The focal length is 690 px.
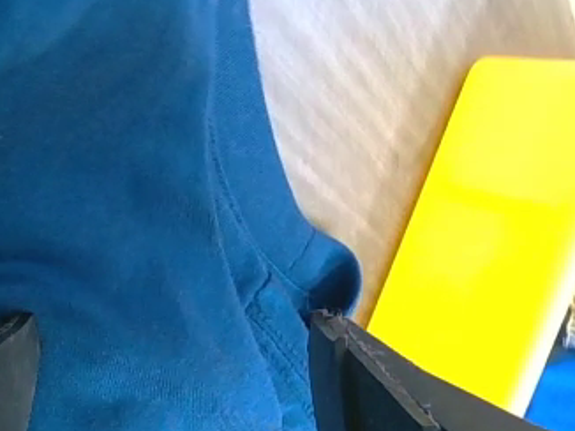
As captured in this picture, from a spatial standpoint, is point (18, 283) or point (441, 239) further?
point (441, 239)

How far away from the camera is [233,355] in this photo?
0.178 m

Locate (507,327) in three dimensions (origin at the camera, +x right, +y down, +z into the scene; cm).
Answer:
(6.6, 3.4, 22.0)

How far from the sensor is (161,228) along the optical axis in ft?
0.513

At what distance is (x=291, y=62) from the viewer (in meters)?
0.189

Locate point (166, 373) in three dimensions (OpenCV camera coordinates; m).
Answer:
(-0.029, 0.038, 0.163)

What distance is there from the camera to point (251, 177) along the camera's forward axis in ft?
0.594

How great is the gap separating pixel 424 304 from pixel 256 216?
8.5cm

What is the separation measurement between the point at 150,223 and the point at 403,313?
0.401ft

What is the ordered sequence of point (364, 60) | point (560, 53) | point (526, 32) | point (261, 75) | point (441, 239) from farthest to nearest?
point (560, 53) > point (526, 32) > point (441, 239) > point (364, 60) > point (261, 75)

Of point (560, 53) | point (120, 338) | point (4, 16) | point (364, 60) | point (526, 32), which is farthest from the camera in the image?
point (560, 53)

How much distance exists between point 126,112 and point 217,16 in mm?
34

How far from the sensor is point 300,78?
0.633 ft

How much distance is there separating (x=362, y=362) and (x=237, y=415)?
82 millimetres

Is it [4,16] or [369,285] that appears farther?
[369,285]

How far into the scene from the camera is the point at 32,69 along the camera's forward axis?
4.96 inches

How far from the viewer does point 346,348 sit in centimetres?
12.3

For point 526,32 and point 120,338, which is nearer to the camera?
point 120,338

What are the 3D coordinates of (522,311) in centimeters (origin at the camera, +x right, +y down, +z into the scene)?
(6.9, 2.9, 21.7)

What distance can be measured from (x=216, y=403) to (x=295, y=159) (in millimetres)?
72

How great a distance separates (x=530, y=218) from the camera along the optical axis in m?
0.225

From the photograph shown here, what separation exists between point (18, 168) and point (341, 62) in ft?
0.351

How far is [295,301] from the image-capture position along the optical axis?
7.98 inches
